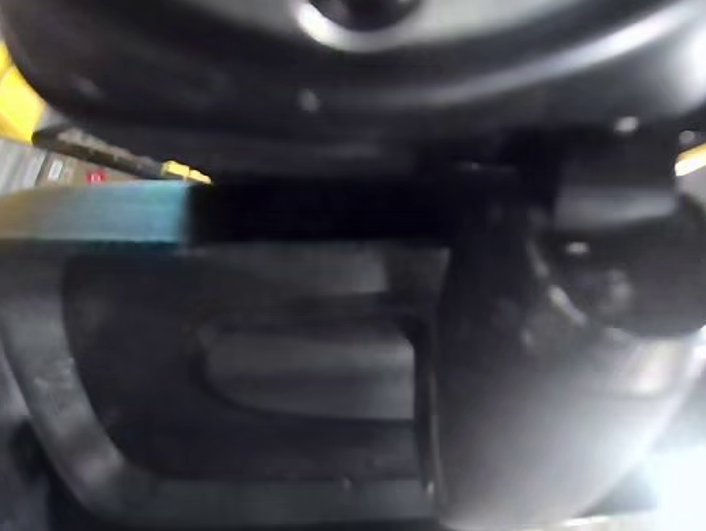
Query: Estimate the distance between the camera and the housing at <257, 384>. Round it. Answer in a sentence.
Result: In camera coordinates, the housing at <257, 384> has a depth of 0.11 m.
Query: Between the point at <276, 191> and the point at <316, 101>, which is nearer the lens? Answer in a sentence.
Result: Comparing the point at <316, 101> and the point at <276, 191>, the smaller distance from the camera belongs to the point at <316, 101>.
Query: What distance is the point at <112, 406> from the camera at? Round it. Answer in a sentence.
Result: The point at <112, 406> is at a depth of 0.12 m.
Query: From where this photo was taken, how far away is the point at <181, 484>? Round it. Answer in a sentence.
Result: The range from the camera to the point at <181, 484> is 0.14 m.
